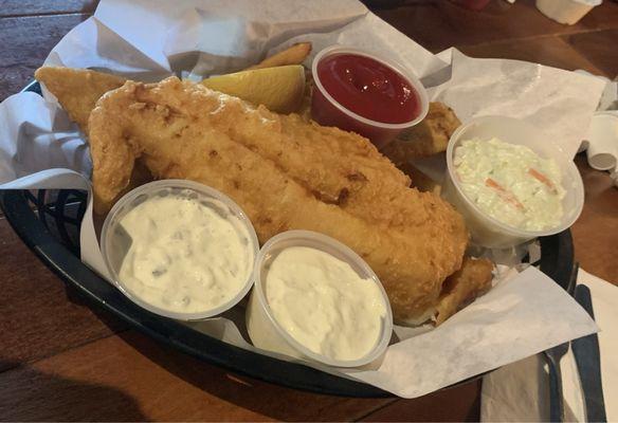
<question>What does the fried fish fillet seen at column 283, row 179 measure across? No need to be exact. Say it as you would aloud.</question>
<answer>Fifty-seven millimetres.</answer>
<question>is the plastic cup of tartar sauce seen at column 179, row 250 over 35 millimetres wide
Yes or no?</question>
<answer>Yes.</answer>
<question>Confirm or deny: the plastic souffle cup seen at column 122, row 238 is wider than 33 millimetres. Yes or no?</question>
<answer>Yes.</answer>
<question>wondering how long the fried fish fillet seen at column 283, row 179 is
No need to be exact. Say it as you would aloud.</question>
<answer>One hundred seventy-eight millimetres.</answer>
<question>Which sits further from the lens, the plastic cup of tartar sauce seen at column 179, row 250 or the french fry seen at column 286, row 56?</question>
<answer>The french fry.</answer>
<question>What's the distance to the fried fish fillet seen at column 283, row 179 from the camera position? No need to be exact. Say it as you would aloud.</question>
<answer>Three hundred seventy millimetres.</answer>
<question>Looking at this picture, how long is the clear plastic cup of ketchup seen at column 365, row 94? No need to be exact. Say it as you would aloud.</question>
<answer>Sixty-two millimetres.</answer>
